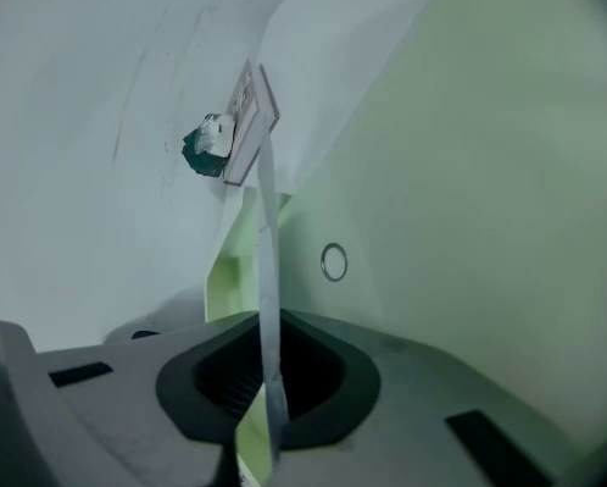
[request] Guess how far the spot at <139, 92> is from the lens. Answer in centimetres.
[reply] About 26.6 cm
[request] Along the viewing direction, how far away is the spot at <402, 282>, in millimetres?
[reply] About 106 mm
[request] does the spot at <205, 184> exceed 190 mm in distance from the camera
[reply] Yes
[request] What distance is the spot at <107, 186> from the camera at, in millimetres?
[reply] About 297 mm
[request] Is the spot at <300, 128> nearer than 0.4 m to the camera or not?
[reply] Yes
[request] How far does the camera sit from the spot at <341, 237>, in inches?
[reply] About 5.7 in
